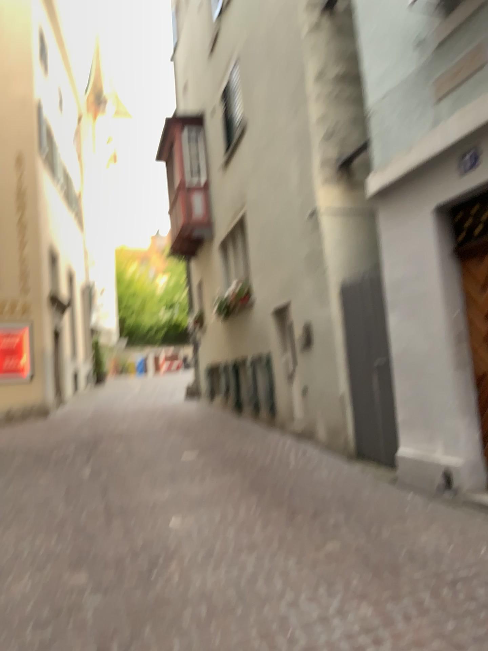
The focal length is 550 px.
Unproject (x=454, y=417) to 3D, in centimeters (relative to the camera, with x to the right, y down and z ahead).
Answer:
(170, 76, 445)

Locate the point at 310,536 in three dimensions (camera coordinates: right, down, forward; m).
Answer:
(0.46, 1.51, 3.89)

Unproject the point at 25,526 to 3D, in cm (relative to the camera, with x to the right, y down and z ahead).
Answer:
(-180, 166, 450)

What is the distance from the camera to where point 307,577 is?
325 cm

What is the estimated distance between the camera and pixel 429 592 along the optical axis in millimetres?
2939

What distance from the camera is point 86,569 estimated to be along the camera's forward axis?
3.63 m

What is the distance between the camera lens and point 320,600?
9.73 ft

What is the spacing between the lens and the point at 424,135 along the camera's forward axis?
4.55m

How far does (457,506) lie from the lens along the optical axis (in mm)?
4289

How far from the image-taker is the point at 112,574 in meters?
3.54

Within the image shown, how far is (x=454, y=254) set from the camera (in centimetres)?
455

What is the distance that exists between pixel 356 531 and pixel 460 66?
3.58 m

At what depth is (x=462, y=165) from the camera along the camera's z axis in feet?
14.0

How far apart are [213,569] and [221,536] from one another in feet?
1.86
